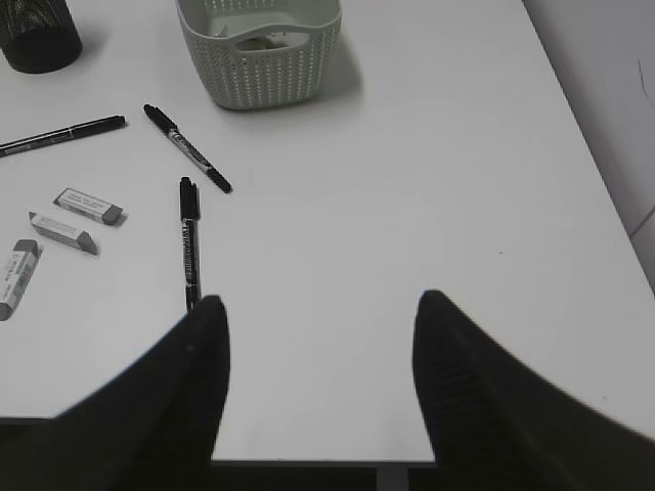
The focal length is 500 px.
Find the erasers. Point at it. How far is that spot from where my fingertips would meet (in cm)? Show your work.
Where the fingertips would meet: pixel (324, 331), depth ≈ 12.1 cm
Erasers: pixel (88, 205), depth ≈ 42.2 cm
Ahead = object depth - fingertip depth = 42.2 - 12.1 = 30.1 cm
Right of the fingertips ≈ -20.0 cm
Down from the fingertips ≈ -4.3 cm
Straight-line distance = √(ahead² + right² + down²) = √(30.1² + (-20.0)² + (-4.3)²) = 36.4 cm
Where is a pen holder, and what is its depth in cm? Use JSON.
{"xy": [40, 35], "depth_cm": 51.8}
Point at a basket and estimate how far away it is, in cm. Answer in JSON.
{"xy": [308, 61], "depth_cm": 47.5}
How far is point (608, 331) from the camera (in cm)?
37.9
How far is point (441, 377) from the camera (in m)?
0.10
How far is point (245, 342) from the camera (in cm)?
36.4
